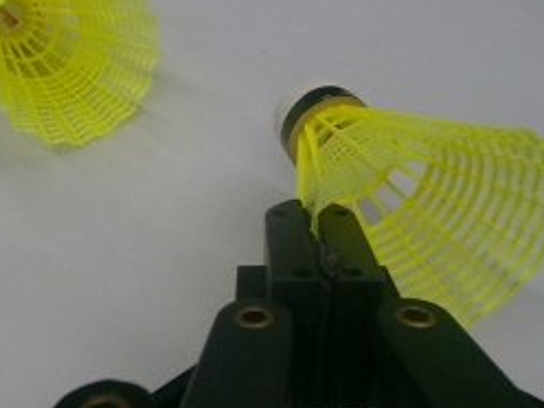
- What's the z-distance of the loose shuttlecock at (53, 38) from the camera in m? Just the number.
= 0.185
- What's the z-distance of the held shuttlecock at (426, 202) from the camera in m? Just the number.
= 0.156
- What's the z-distance of the surface at (461, 119) from the camera in m? Just the number.
= 0.213
- What's the z-distance of the surface at (428, 248) from the camera in m? Just the number.
= 0.152
- What's the z-distance of the surface at (12, 343) from the camera in m? Just the number.
= 0.130
